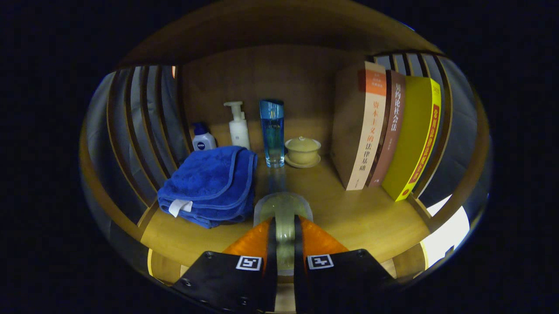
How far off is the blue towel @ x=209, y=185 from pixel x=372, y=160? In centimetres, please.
Best guess: 28.3 centimetres.
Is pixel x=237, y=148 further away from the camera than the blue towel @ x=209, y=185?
Yes.
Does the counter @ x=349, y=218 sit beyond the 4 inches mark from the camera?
Yes.
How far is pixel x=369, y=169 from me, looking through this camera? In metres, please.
About 0.238 metres from the camera.
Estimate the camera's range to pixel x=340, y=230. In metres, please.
Maybe 0.184 metres.
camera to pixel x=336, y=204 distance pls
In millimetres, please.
Pixel x=336, y=204 sits about 238 millimetres away.
